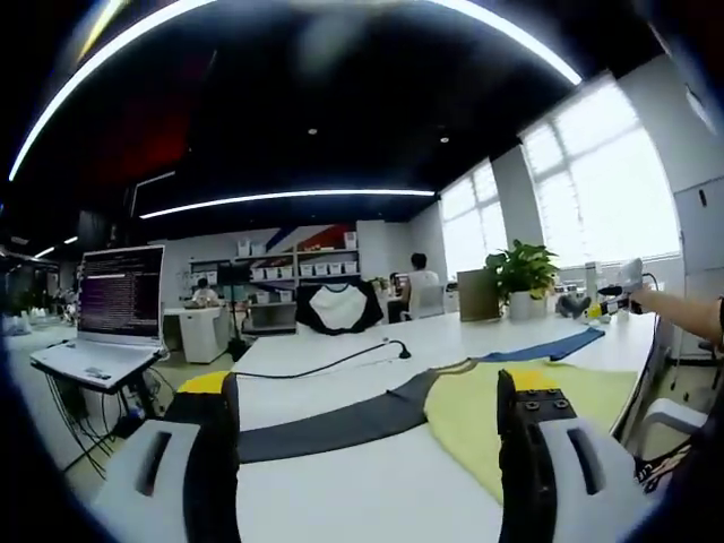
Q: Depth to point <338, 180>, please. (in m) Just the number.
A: 3.596
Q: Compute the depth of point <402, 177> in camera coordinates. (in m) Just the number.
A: 3.706
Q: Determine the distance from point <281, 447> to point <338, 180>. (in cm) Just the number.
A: 374.8
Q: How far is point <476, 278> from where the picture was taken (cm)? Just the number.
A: 108.3
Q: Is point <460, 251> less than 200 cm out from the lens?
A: No
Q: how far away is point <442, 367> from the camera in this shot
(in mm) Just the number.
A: 545
